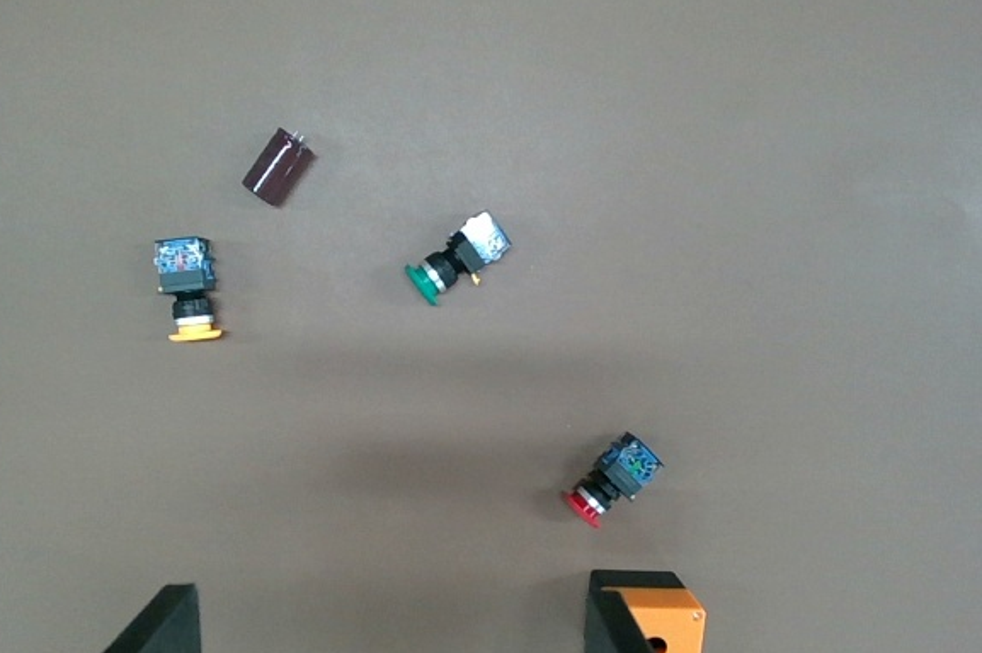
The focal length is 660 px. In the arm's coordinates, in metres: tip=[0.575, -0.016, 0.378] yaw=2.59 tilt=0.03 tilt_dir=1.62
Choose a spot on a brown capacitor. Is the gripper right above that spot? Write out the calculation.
Brown capacitor: pixel (285, 160)
Spot straight below the gripper: (415, 370)
Offset right in the image ~ -0.093 m
Offset up in the image ~ 0.163 m
Image right, in the arm's axes = (cos(yaw), sin(yaw)) = (cos(2.59), sin(2.59)) = (-0.852, 0.524)
Image up, in the arm's axes = (-sin(yaw), cos(yaw)) = (-0.524, -0.852)
Move = offset right * image right + offset up * image up = -0.093 * (-0.852, 0.524) + 0.163 * (-0.524, -0.852) = (-0.006, -0.188) m
Target = tip + move = (0.575, -0.016) + (-0.006, -0.188) = (0.569, -0.204) m
Distance to move = sqrt((-0.006)**2 + (-0.188)**2) = 0.188 m
Lined up (within 0.02 m)? 0.188 >= 0.02, so no
